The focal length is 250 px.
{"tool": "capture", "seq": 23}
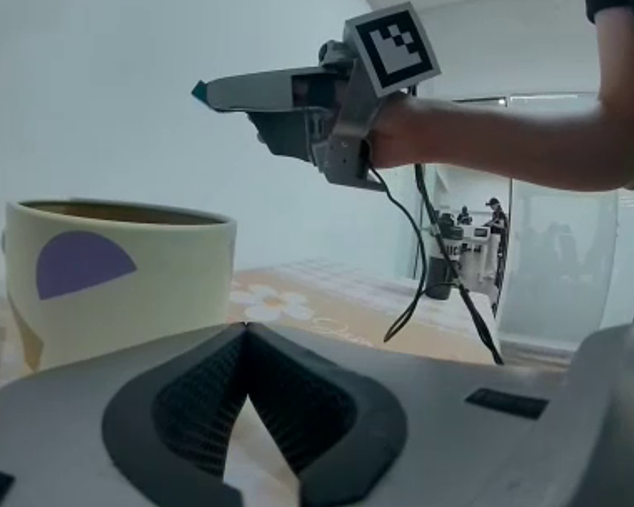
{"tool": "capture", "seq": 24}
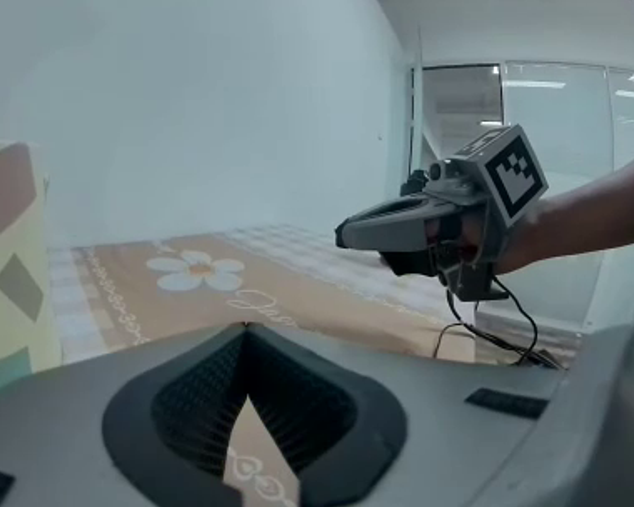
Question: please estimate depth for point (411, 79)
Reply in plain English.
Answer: Maybe 2178 millimetres.

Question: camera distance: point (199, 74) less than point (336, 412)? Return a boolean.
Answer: False

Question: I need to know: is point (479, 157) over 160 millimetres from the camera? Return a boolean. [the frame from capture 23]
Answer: True

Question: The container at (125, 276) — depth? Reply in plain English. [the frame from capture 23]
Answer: About 99 millimetres from the camera.

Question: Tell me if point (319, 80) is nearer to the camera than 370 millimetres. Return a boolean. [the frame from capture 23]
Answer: True

